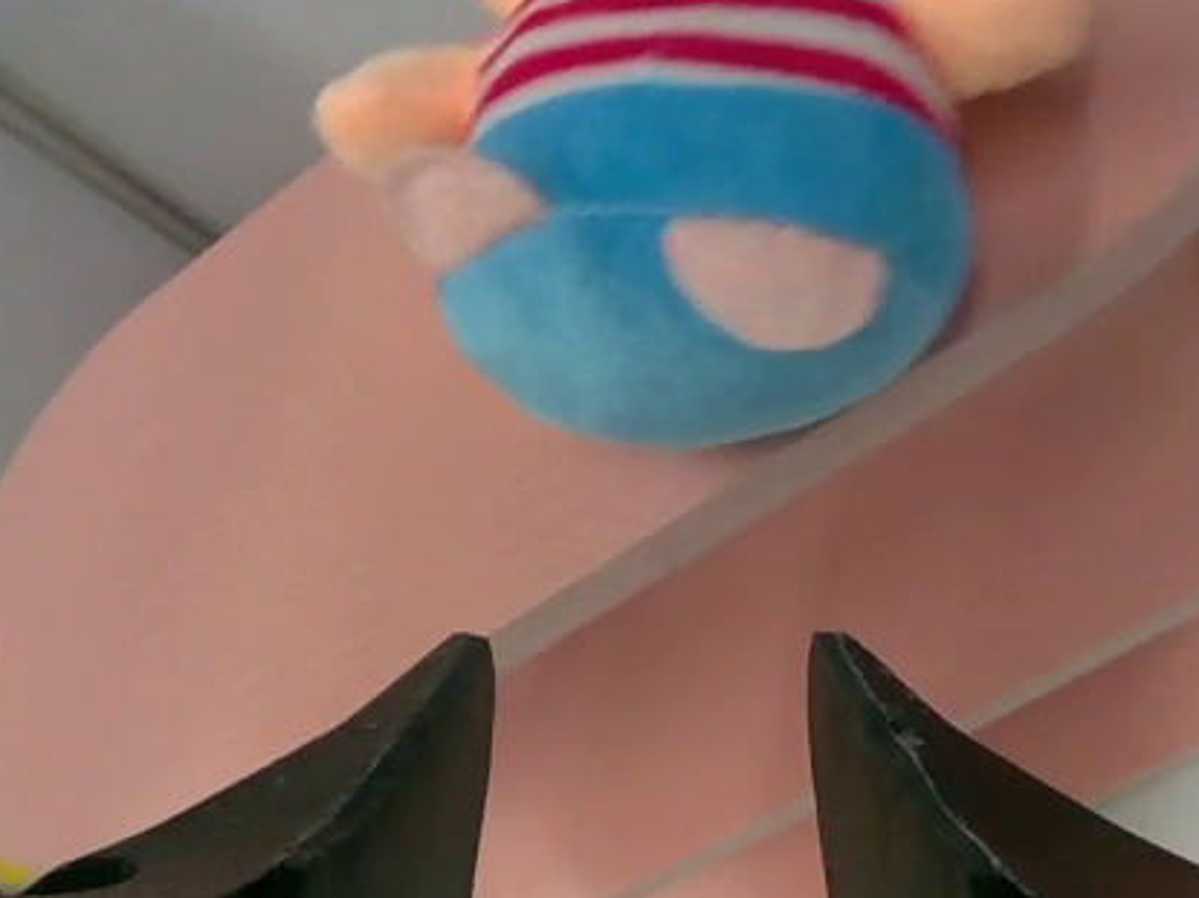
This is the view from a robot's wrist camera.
1. What is the real-world size of the blue fabric at pixel (566, 314) at its longest?
Around 7.7 cm.
2. the blue fabric at pixel (566, 314) how wide
Around 5.4 cm.
3. What distance is the blue fabric at pixel (566, 314) from the camera at?
Around 16.4 cm.
